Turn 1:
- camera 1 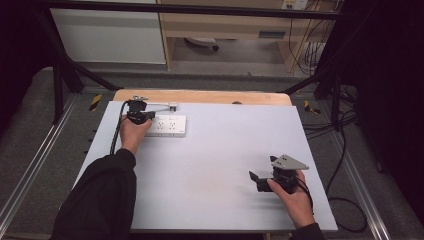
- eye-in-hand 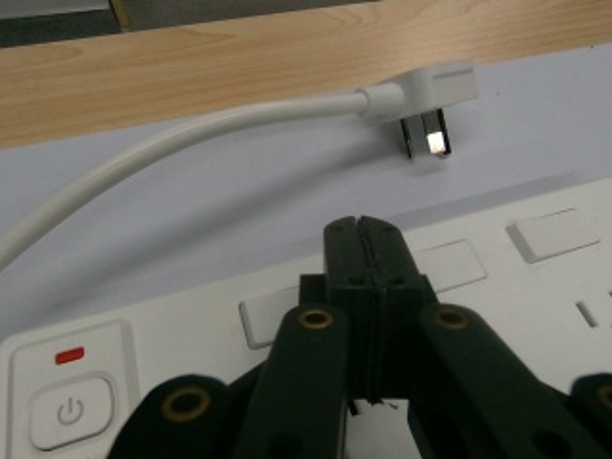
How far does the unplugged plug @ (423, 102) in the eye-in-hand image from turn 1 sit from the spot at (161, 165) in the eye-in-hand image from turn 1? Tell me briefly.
107 millimeters or so.
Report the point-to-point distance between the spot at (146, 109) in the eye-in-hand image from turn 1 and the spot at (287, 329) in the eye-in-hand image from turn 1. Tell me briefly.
Around 185 millimeters.
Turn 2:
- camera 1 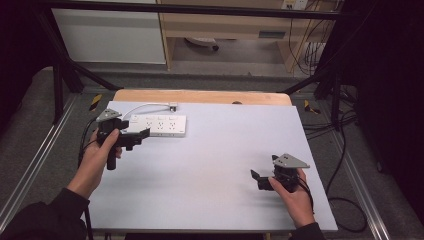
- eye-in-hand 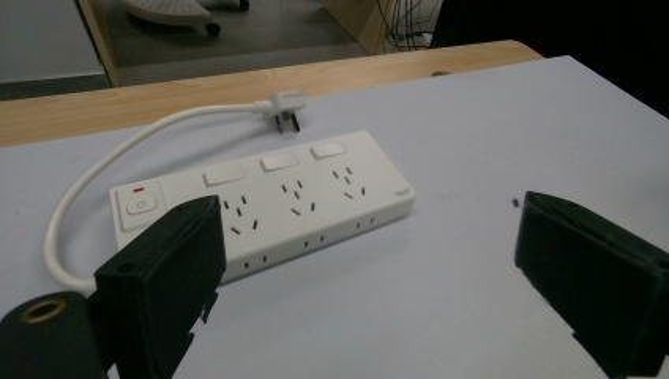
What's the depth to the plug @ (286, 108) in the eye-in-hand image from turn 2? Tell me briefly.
The depth is 317 millimeters.
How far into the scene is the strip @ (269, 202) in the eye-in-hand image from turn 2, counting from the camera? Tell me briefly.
Approximately 250 millimeters.
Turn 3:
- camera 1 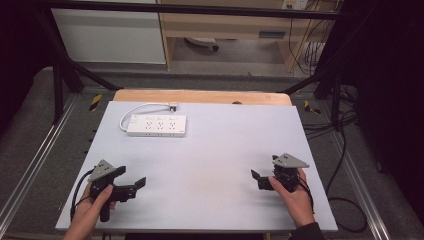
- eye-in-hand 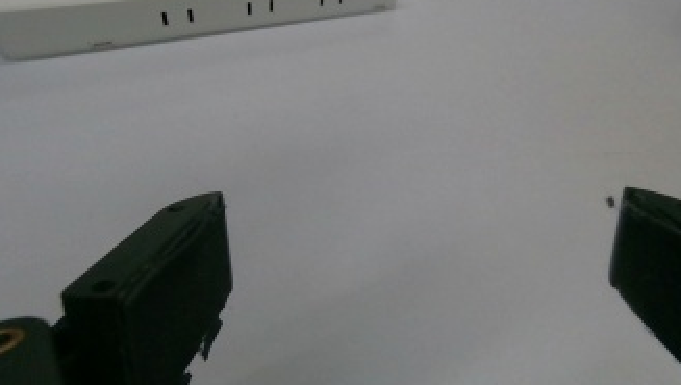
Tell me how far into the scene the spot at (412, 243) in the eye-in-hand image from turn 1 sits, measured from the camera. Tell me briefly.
Roughly 129 millimeters.
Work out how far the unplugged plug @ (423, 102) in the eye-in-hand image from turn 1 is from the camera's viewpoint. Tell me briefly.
154 millimeters, roughly.
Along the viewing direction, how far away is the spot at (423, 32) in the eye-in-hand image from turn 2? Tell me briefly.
I'd say 1735 millimeters.
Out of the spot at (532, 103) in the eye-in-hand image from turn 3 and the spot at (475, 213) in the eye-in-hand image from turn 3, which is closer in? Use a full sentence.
The spot at (475, 213) in the eye-in-hand image from turn 3 sits closer.
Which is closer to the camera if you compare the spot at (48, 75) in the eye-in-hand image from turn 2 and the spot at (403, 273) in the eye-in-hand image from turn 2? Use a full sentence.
The spot at (403, 273) in the eye-in-hand image from turn 2 is closer.
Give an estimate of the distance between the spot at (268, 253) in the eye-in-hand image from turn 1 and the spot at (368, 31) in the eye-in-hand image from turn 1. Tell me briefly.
Around 179 millimeters.
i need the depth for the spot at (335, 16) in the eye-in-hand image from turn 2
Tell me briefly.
It's roughly 2066 millimeters from the lens.
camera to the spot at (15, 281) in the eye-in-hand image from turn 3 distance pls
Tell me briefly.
Roughly 150 millimeters.
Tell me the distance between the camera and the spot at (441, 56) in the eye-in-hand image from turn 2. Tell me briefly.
553 millimeters, roughly.
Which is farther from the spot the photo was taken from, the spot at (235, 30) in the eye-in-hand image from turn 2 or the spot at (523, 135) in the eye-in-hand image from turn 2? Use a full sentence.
That's the spot at (235, 30) in the eye-in-hand image from turn 2.
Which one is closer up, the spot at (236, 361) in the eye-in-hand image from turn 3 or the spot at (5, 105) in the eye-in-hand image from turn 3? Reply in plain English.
Going with the spot at (236, 361) in the eye-in-hand image from turn 3.
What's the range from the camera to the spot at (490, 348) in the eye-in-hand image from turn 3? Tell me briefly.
Close to 155 millimeters.
